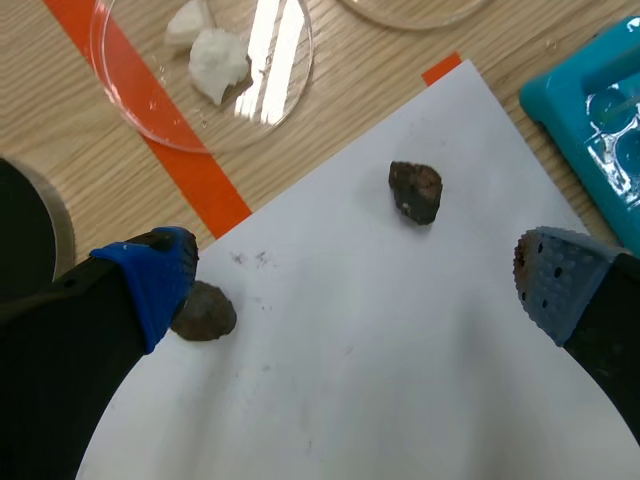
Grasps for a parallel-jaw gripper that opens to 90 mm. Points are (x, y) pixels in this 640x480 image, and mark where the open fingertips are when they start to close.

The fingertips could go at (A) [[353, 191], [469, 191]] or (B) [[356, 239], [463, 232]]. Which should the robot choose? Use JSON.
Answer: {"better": "A", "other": "slips"}

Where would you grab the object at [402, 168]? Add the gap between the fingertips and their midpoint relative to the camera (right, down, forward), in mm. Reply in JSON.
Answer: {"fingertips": [[365, 196], [458, 191]], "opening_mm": 40, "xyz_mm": [38, -23, 169]}

